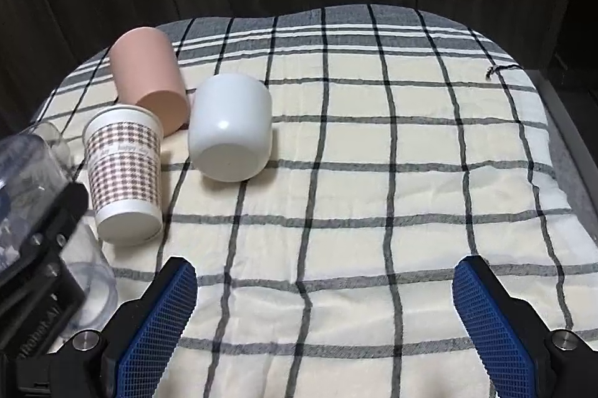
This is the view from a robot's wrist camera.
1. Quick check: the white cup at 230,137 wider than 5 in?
no
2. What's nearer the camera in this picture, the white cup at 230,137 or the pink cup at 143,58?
The white cup, I think.
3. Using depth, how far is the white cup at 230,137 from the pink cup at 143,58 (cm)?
Looks like 15.0 cm.
